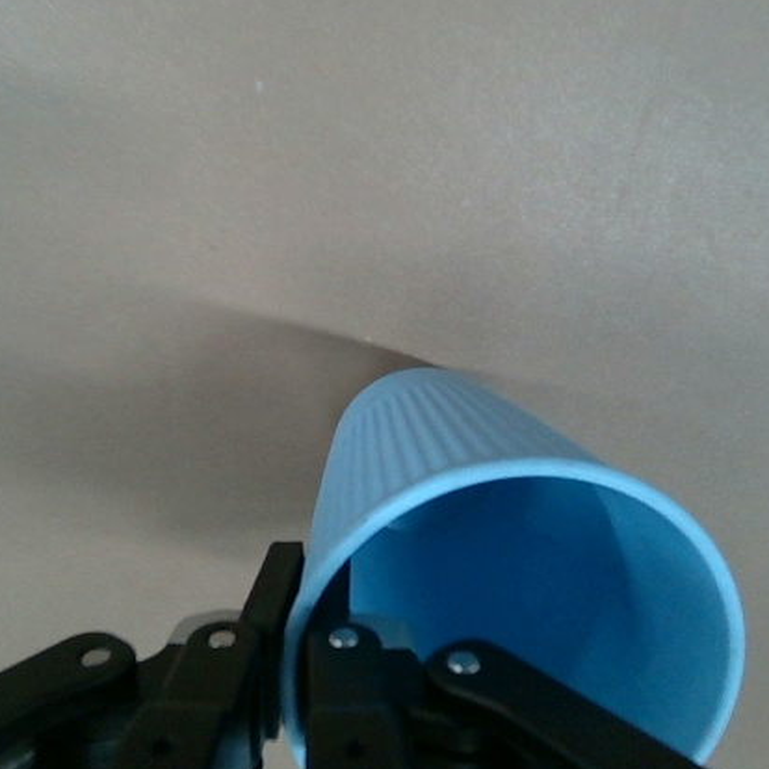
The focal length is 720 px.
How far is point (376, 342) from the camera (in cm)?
22.2
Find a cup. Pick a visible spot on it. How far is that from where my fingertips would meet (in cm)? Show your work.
Where the fingertips would meet: at (304, 614), depth ≈ 16.4 cm
Cup: at (478, 524), depth ≈ 22.2 cm
Forward = object depth - fingertip depth = 22.2 - 16.4 = 5.8 cm
Right of the fingertips ≈ 5.0 cm
Down from the fingertips ≈ -0.6 cm
Straight-line distance = √(forward² + right² + down²) = √(5.8² + 5.0² + (-0.6)²) = 7.7 cm
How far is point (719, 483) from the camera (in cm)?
24.6
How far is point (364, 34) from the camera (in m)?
0.20
